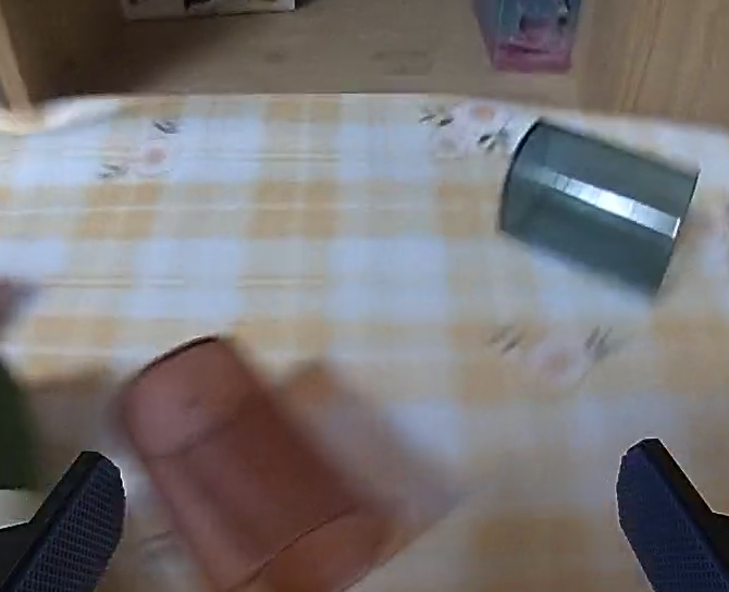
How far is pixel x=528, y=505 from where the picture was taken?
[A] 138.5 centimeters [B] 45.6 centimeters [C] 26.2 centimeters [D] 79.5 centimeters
[C]

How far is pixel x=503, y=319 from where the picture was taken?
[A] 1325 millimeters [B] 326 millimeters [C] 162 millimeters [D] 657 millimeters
[B]

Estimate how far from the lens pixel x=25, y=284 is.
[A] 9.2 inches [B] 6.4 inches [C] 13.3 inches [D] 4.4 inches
[C]

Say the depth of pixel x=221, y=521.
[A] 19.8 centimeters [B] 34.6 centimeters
[A]

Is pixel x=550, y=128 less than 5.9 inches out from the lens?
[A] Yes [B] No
[B]

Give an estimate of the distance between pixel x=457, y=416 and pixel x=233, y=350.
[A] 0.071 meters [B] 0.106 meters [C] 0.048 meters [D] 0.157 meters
[B]

